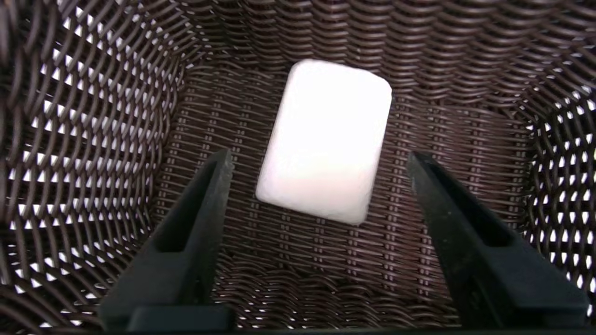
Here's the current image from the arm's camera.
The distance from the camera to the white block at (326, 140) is 17.7 cm.
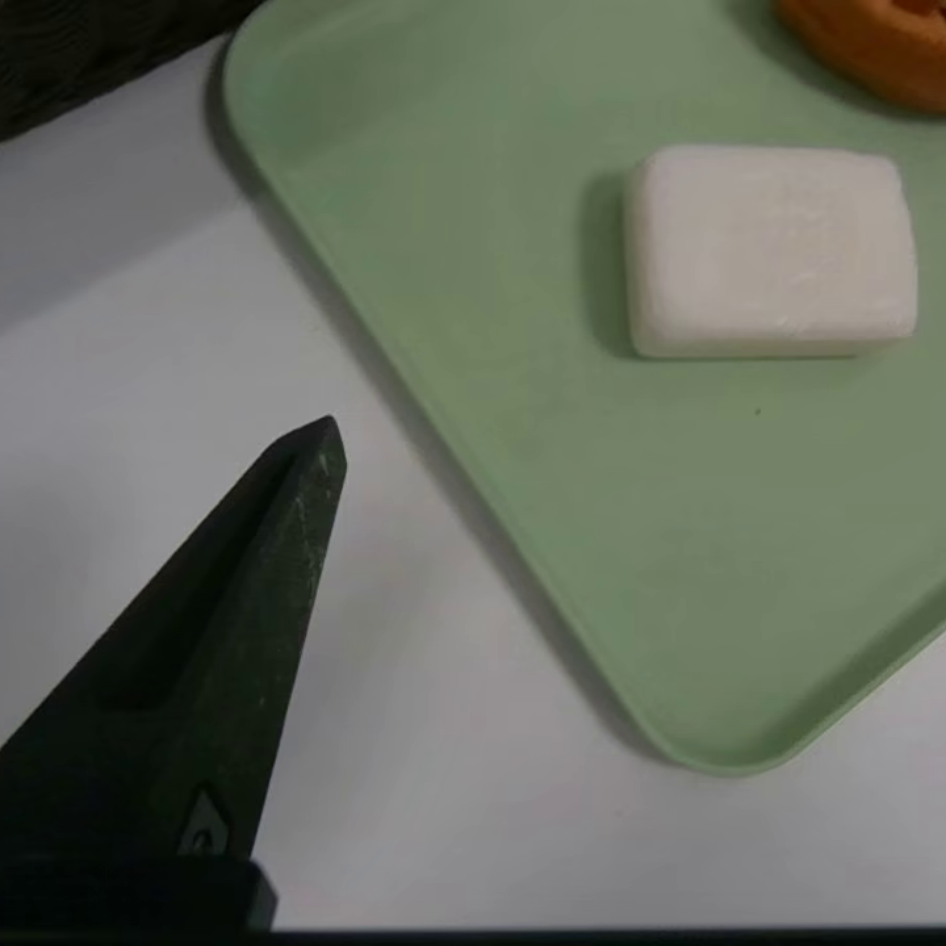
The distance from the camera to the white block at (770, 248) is 24.8 cm.
